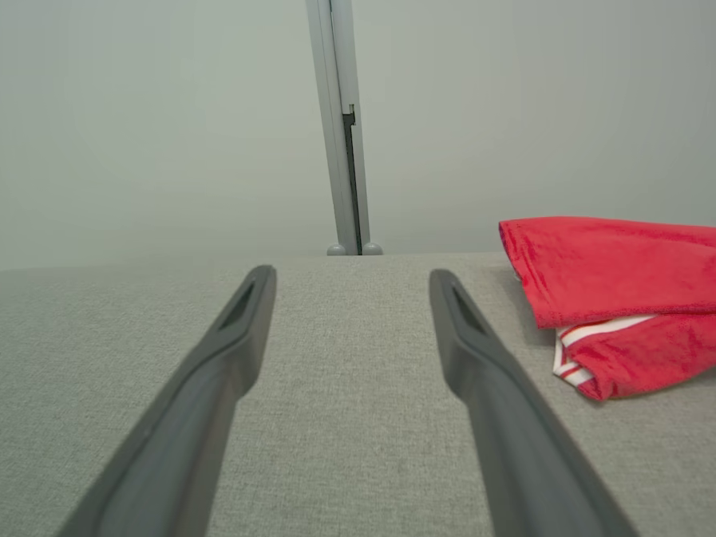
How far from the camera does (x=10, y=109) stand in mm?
743

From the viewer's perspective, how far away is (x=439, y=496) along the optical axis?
204mm

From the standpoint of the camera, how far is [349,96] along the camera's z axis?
0.656 m

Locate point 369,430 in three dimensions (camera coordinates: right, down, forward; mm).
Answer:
(7, 99, 242)

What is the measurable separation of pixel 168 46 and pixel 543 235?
679mm

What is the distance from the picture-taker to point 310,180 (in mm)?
734

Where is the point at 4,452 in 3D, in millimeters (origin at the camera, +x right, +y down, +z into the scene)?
(-234, 122, 250)

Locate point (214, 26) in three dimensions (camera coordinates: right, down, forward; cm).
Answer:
(-24.0, -40.4, 63.0)

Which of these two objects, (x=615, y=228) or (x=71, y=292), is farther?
(x=71, y=292)

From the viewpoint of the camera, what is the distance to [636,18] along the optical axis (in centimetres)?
54.9

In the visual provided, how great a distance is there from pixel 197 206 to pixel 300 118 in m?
0.283

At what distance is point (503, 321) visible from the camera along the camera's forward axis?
326 millimetres

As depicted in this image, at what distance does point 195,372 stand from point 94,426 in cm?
25.6

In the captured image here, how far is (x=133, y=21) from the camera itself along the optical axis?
2.105 feet

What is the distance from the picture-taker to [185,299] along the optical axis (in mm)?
409

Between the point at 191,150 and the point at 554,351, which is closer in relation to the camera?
the point at 554,351

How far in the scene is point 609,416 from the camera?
0.237 m

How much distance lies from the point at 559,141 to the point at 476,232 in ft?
0.679

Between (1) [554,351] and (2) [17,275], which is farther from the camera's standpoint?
(2) [17,275]

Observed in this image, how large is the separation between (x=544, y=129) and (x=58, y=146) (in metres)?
0.928

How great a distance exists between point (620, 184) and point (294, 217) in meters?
0.591

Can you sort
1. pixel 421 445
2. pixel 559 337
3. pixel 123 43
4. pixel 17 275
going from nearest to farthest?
pixel 421 445
pixel 559 337
pixel 17 275
pixel 123 43

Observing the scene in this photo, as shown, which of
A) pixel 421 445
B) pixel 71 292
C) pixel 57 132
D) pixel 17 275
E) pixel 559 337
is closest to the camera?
pixel 421 445
